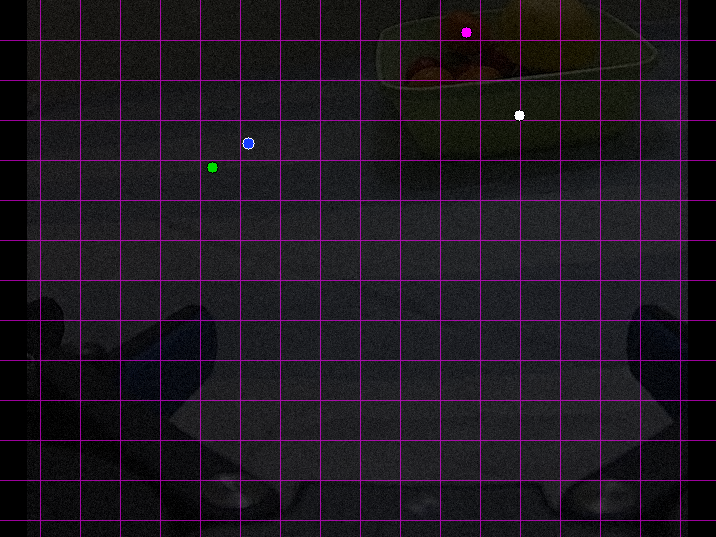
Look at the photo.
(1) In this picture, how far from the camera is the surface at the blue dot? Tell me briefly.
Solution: It's 452 millimetres away.
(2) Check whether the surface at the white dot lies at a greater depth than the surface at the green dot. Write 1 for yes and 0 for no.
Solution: 0
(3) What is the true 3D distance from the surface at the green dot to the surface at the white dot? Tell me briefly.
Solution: Estimated: 212 millimetres.
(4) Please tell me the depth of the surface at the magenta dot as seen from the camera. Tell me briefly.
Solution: Close to 435 millimetres.
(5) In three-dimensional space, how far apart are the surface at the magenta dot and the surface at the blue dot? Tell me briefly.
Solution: roughly 181 millimetres
